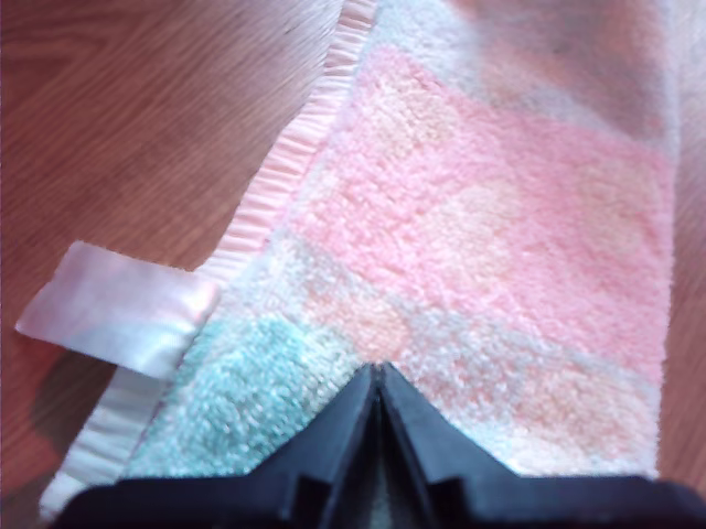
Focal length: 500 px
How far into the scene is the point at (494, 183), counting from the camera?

6.3 inches from the camera.

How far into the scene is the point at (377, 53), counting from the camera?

7.3 inches from the camera.

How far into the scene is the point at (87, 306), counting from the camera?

5.2 inches from the camera.

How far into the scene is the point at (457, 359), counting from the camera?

5.3 inches from the camera.

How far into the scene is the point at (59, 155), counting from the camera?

6.5 inches from the camera.

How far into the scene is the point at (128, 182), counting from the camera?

6.4 inches from the camera.

